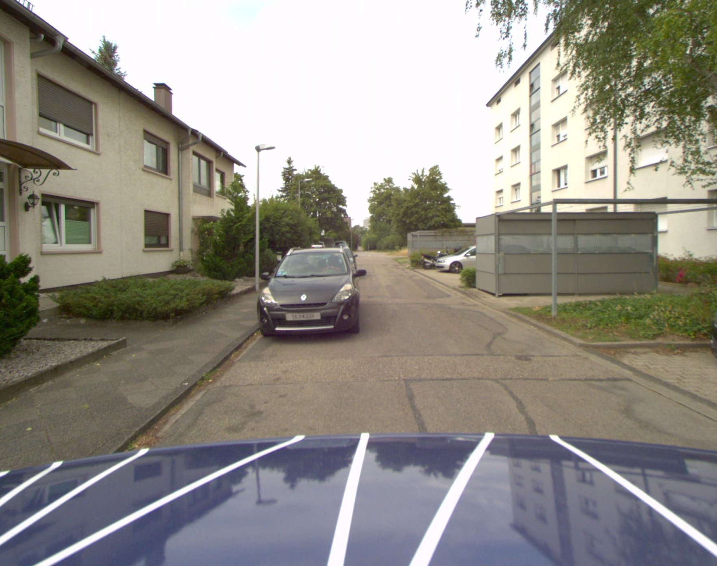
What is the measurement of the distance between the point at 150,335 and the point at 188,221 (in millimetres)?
9694

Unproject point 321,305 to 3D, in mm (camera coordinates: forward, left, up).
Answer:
(5684, 530, -327)

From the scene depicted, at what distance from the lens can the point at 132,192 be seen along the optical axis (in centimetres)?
1187

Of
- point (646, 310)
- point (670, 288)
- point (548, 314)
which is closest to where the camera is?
point (646, 310)

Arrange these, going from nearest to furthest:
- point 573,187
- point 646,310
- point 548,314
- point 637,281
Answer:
point 646,310 → point 548,314 → point 637,281 → point 573,187

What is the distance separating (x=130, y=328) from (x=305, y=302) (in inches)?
128

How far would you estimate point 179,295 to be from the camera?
7465 mm

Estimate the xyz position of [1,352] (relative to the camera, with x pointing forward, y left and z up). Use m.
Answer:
(4.15, 3.83, -0.73)

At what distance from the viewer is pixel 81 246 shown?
33.2ft

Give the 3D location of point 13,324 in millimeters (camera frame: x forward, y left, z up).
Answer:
(4168, 3741, -435)

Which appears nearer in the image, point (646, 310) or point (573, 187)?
point (646, 310)

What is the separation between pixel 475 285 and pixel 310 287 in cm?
765

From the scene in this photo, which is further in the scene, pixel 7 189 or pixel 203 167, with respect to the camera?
pixel 203 167

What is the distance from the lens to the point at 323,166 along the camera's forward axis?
45984 millimetres

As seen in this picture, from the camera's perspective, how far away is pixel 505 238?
32.2 ft

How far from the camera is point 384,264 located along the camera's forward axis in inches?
1098

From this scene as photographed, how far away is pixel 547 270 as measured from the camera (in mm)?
9922

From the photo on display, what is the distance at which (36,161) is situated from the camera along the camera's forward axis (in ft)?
21.6

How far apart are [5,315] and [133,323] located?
240cm

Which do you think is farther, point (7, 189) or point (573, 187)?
point (573, 187)

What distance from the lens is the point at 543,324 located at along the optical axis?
23.5 feet

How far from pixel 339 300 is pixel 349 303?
0.29 meters

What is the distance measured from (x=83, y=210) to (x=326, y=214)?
35.6 meters
